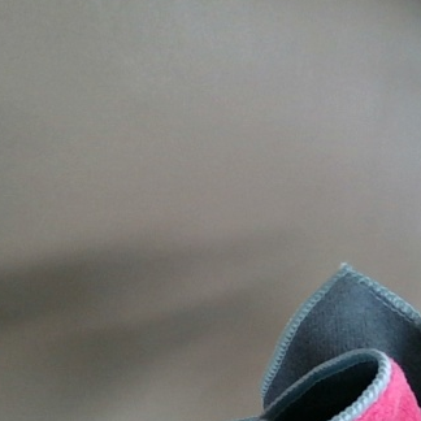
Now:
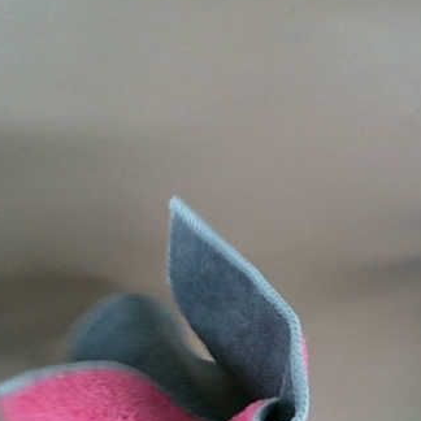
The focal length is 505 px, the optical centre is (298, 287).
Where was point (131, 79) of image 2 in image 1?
out of view
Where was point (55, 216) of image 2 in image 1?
out of view
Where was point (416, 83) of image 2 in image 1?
[140, 57]
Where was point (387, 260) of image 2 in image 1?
[126, 304]
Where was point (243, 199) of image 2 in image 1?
out of view
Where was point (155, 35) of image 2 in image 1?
out of view
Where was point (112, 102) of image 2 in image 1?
out of view
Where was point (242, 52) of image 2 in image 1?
out of view
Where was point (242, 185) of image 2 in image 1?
out of view
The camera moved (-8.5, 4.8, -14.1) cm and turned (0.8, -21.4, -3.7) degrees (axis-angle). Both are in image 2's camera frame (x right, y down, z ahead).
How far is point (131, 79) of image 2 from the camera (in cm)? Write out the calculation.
Match in image 1: out of view, so can't triangulate
Depth by eye ≈ 36.2 cm
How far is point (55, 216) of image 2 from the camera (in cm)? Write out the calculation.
Match in image 1: out of view, so can't triangulate
Depth by eye ≈ 36.6 cm
